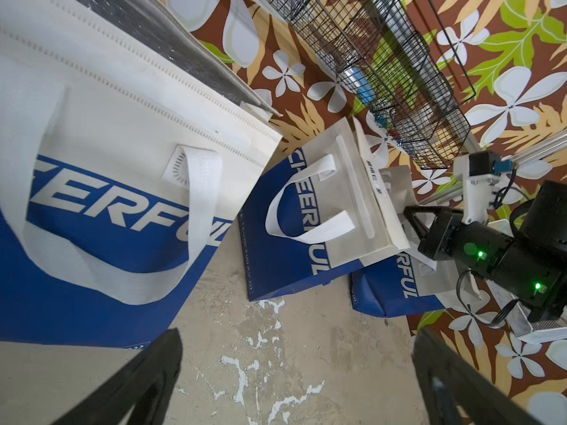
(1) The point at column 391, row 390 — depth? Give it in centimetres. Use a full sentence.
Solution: In camera coordinates, the point at column 391, row 390 has a depth of 58.1 centimetres.
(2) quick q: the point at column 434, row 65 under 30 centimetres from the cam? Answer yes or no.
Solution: No.
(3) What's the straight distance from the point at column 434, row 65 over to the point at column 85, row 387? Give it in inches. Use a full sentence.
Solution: Measured in 3D, the distance from the point at column 434, row 65 to the point at column 85, row 387 is 29.6 inches.
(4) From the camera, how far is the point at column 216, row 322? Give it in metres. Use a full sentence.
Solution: The distance between the lens and the point at column 216, row 322 is 0.386 metres.
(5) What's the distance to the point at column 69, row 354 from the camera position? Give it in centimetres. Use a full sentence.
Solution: From where the picture was taken, the point at column 69, row 354 is about 27.6 centimetres away.
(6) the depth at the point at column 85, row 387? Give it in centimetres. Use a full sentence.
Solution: The camera is separated from the point at column 85, row 387 by 27.4 centimetres.
